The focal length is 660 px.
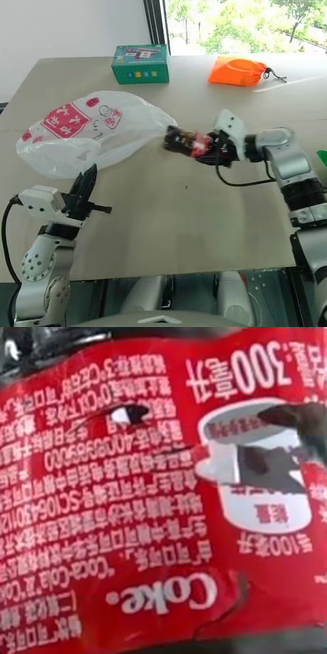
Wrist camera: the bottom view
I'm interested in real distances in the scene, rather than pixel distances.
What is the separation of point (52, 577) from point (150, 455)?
0.016 metres

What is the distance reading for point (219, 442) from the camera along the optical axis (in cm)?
7.0

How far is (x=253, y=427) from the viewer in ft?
0.234

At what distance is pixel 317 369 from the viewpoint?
0.078 metres

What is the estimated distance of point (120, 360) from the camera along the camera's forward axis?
0.072 meters

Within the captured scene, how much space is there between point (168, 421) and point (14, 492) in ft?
0.058

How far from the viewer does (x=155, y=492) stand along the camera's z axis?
6.7 centimetres

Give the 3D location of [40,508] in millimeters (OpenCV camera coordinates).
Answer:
(-13, 2, 67)

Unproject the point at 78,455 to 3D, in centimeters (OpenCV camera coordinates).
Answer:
(-0.9, -0.4, 6.8)

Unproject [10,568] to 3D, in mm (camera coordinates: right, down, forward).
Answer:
(-16, 8, 66)

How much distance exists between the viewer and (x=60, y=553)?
65 millimetres

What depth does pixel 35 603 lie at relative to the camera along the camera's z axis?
0.064 meters

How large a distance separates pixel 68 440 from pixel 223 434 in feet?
0.053

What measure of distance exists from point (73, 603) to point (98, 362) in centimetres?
2.6

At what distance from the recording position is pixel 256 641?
63mm

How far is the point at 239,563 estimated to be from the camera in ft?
0.214
